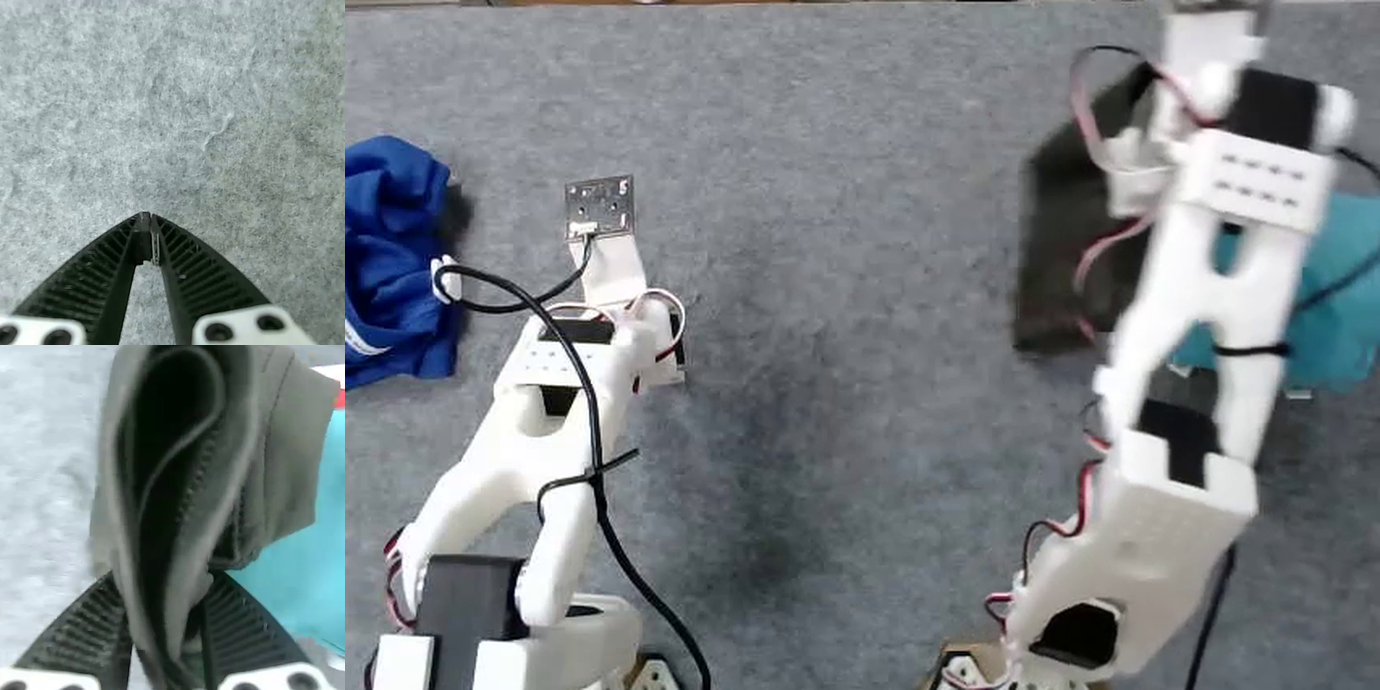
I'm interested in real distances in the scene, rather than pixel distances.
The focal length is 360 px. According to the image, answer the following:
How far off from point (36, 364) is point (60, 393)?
2.4 cm

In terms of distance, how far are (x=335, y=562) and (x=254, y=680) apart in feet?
0.46

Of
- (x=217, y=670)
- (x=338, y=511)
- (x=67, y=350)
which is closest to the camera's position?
(x=217, y=670)

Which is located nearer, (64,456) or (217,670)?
(217,670)

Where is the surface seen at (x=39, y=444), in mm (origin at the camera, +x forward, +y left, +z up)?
(251, 91, 50)

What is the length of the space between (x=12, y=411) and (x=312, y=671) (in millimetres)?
245

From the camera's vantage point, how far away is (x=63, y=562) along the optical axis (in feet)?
0.86

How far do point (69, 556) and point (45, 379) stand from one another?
123 millimetres

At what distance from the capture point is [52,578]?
0.27m

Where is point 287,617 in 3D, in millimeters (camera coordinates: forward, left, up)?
(205, -67, -58)

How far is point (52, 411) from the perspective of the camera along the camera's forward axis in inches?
9.77

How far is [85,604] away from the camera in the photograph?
10.2cm

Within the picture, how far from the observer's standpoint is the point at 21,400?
0.814 ft

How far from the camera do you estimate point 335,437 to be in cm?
18.4

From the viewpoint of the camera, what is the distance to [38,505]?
0.845ft

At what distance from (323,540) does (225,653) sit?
130 mm

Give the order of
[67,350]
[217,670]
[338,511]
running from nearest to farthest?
[217,670], [338,511], [67,350]

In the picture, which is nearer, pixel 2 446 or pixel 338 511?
pixel 338 511

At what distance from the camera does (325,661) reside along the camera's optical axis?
0.26 meters

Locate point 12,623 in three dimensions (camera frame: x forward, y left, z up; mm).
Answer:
(271, 117, -79)

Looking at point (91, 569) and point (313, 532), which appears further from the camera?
point (91, 569)

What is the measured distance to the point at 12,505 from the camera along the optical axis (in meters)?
0.26

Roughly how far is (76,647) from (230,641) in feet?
0.13
